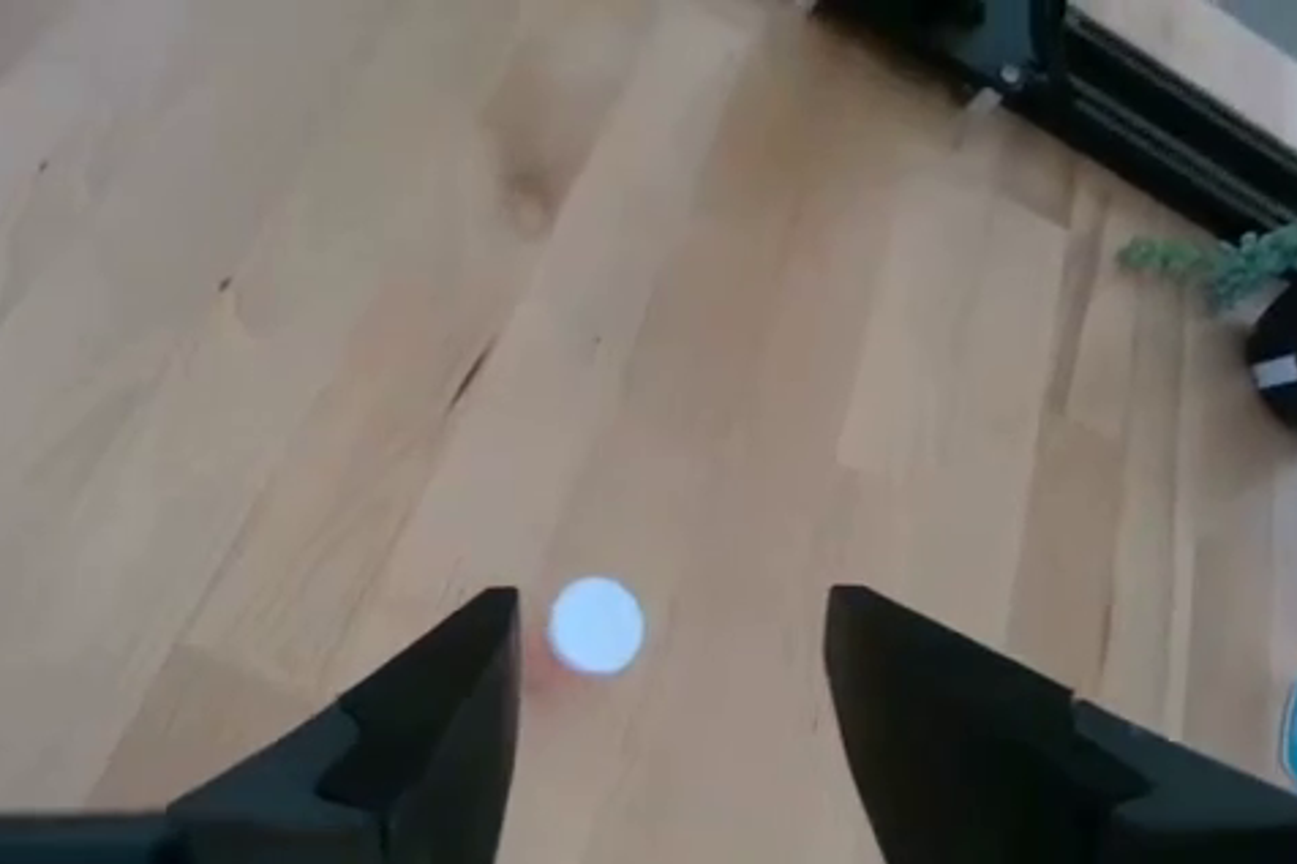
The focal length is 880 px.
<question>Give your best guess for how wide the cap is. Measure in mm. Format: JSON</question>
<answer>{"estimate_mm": 28}</answer>
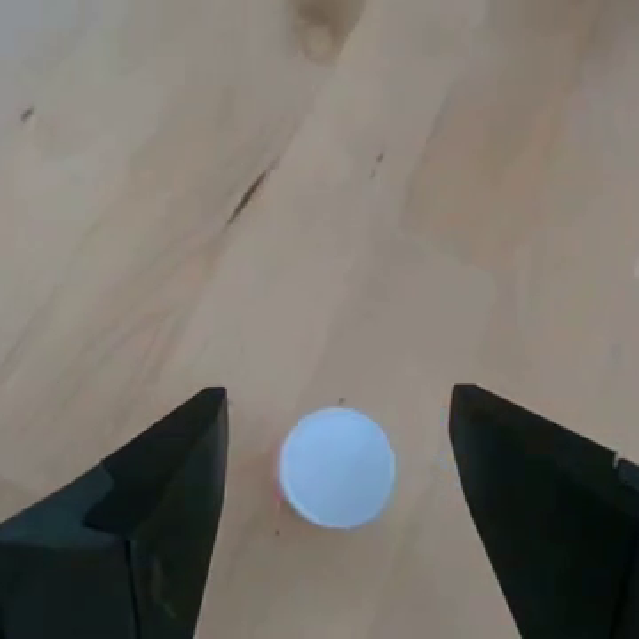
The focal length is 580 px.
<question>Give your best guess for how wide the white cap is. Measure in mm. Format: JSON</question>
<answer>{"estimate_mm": 27}</answer>
